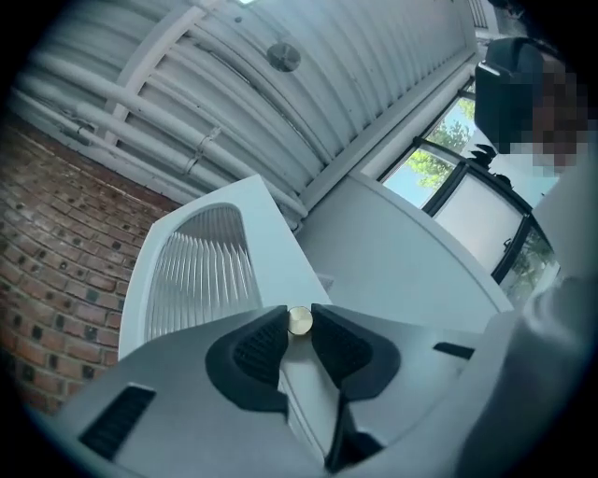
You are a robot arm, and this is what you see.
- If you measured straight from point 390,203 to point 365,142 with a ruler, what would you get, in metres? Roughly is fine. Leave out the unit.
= 0.80
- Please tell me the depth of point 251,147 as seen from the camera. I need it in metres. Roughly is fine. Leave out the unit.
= 1.14
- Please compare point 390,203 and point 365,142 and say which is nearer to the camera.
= point 390,203
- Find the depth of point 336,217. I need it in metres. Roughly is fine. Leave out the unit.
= 1.42
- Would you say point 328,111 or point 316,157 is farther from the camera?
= point 316,157
